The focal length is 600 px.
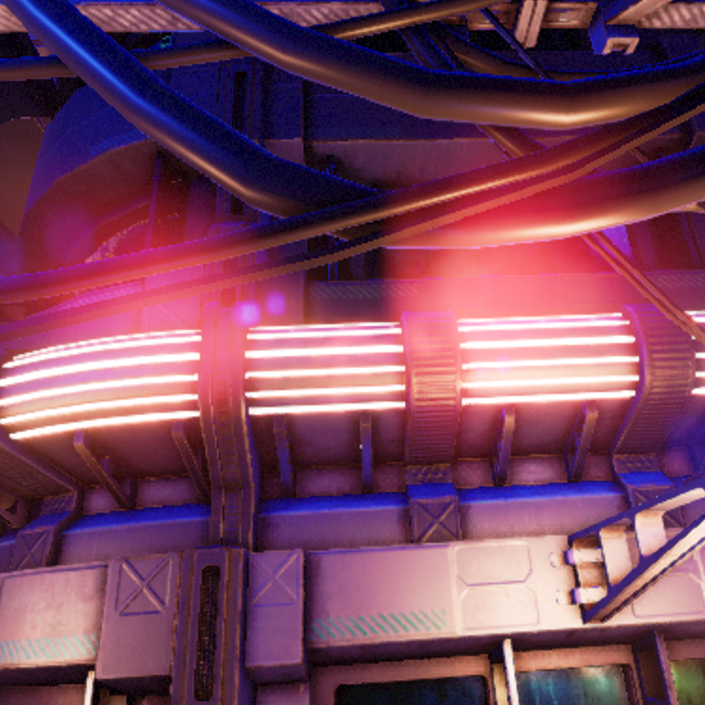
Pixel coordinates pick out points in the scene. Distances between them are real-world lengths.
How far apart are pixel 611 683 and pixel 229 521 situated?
3355 mm

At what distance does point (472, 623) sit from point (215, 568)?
1.88m

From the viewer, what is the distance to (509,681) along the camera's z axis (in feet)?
14.2

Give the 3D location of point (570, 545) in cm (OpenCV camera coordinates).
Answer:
(168, 148, 453)

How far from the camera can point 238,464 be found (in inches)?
187

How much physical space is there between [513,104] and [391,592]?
137 inches

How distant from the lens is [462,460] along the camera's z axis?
5.32 metres

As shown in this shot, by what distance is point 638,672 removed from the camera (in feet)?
15.3

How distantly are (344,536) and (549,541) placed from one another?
5.33 ft

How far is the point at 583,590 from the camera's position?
14.1 ft

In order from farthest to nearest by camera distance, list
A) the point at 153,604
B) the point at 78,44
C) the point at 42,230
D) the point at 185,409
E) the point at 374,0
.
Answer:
the point at 42,230 → the point at 185,409 → the point at 153,604 → the point at 374,0 → the point at 78,44

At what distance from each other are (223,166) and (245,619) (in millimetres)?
3332

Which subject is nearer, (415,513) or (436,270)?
(415,513)

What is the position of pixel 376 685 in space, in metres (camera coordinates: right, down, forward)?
(0.21, 2.66, 4.87)

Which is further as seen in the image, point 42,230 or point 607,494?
point 42,230

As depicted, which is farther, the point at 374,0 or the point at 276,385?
the point at 276,385

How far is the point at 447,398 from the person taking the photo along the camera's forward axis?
4.58m

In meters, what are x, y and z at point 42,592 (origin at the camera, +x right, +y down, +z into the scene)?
(-2.24, 1.75, 4.60)

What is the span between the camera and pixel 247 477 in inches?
189

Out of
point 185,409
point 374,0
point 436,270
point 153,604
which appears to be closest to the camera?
point 374,0

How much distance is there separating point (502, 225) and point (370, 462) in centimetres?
327

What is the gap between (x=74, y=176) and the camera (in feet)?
21.9

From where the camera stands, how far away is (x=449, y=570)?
14.9 ft
